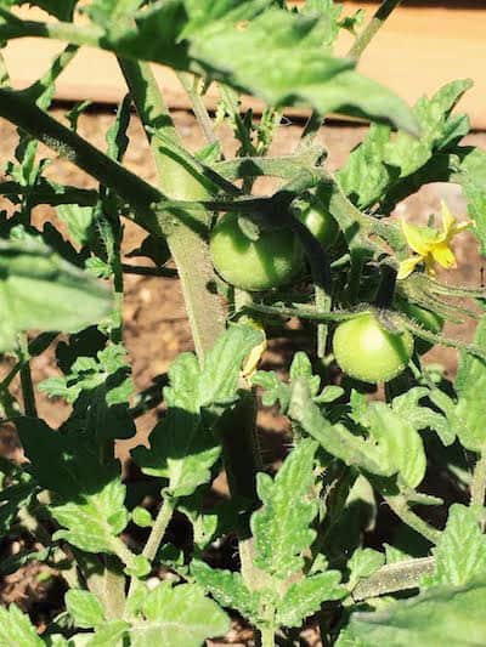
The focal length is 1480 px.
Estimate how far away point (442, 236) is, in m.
0.511
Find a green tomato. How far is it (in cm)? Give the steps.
Location: (254, 256)
Endpoints: (209, 244), (301, 267)
Size in pixels = sqrt((301 - 209)**2 + (267 - 244)**2) = 95 px
Physical size ~ 3.1 cm
Distance = focal length * physical size / size in pixels = 1480 * 3.1 / 95 = 48.3 cm
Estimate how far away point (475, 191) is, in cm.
54.4
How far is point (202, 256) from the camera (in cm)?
51.8
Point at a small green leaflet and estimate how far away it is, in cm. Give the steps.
Location: (188, 409)
Endpoints: (168, 488), (235, 327)
Size in pixels = sqrt((235 - 168)**2 + (488 - 327)**2) = 174 px
Physical size ~ 6.1 cm
Distance = focal length * physical size / size in pixels = 1480 * 6.1 / 174 = 51.9 cm
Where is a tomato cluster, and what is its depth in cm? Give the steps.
Location: (288, 262)
Endpoints: (220, 221), (410, 357)
Size in pixels = sqrt((410 - 220)**2 + (357 - 221)**2) = 234 px
Physical size ~ 7.9 cm
Distance = focal length * physical size / size in pixels = 1480 * 7.9 / 234 = 50.0 cm
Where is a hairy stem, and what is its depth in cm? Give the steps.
Location: (188, 191)
Endpoints: (142, 64), (213, 344)
Size in pixels = sqrt((213 - 142)**2 + (344 - 64)**2) = 289 px
Physical size ~ 10.0 cm
Distance = focal length * physical size / size in pixels = 1480 * 10.0 / 289 = 51.2 cm
